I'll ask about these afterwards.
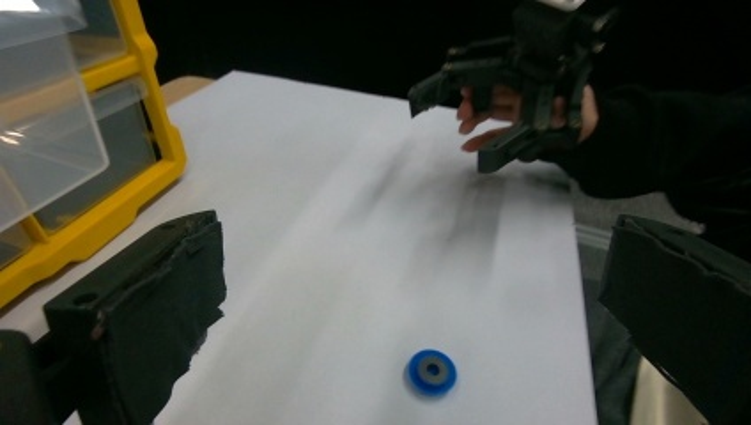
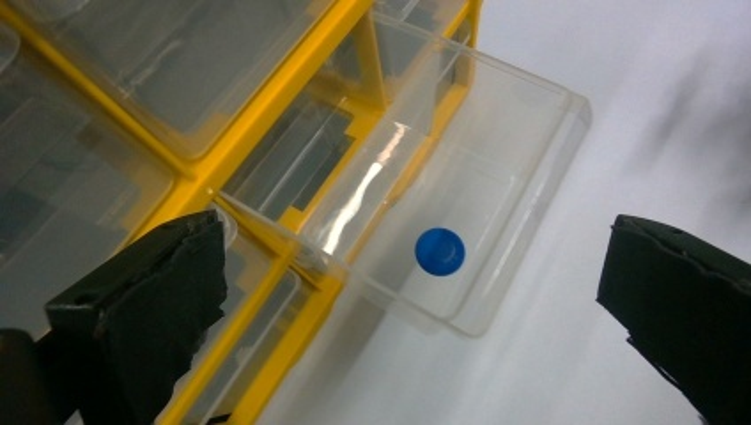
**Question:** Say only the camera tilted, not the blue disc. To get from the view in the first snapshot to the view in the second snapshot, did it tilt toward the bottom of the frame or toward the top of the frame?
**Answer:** Toward the bottom of the frame

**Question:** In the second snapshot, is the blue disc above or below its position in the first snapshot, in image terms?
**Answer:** Above

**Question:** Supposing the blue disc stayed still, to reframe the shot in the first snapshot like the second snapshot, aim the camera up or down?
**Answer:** Down

